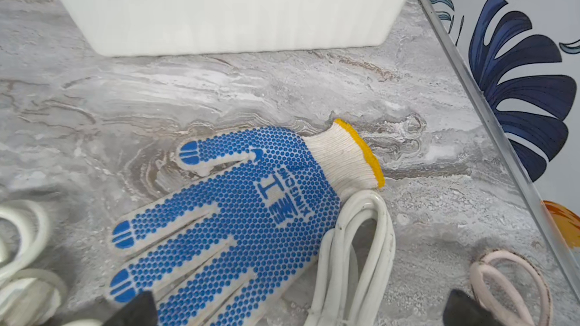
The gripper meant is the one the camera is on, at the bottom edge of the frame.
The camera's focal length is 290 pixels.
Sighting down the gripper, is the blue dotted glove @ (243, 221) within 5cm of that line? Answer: no
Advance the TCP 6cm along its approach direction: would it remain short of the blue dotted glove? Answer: yes
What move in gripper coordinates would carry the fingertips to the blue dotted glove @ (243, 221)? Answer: 5.1cm to the left; 6.9cm down; 12.0cm forward
